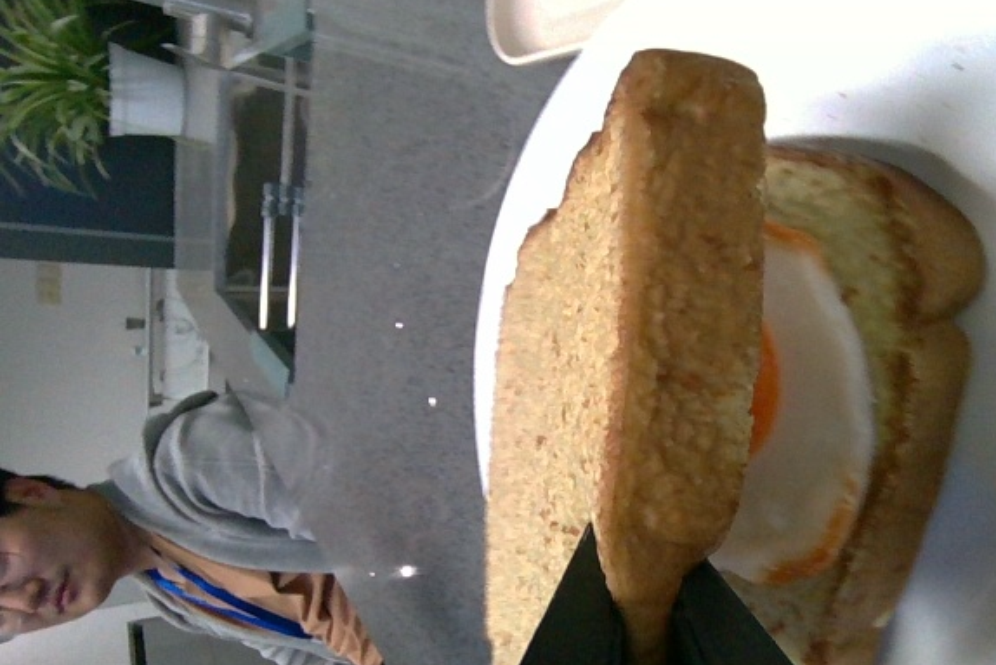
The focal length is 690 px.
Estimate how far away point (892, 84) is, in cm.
13.6
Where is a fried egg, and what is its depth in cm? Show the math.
Pixel: (811, 407)
Edge pixels: (779, 582), (830, 273)
Span in pixels = sqrt((830 - 779)^2 + (582 - 273)^2) = 313 px
Actual span: about 6.2 cm
Depth = focal length * actual span / span in pixels = 690 * 6.2 / 313 = 13.7 cm
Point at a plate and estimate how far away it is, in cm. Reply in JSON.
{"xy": [950, 65], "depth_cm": 12.4}
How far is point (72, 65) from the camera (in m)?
1.220
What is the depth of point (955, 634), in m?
0.128
